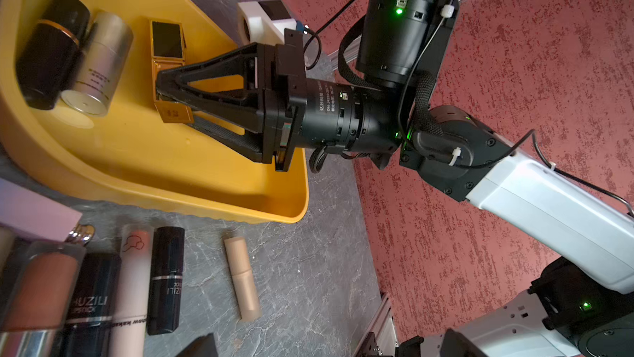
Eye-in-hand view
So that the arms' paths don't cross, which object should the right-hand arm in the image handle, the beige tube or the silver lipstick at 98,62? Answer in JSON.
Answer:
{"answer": "the beige tube"}
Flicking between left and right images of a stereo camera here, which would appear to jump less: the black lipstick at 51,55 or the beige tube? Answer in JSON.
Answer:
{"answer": "the beige tube"}
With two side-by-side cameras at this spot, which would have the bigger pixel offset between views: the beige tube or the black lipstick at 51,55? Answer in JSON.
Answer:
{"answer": "the black lipstick"}
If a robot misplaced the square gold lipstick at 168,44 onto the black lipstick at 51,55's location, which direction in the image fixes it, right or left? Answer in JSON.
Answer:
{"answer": "right"}
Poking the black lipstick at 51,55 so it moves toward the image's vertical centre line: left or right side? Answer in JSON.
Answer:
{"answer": "left"}
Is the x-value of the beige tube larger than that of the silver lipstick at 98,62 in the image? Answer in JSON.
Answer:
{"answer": "yes"}
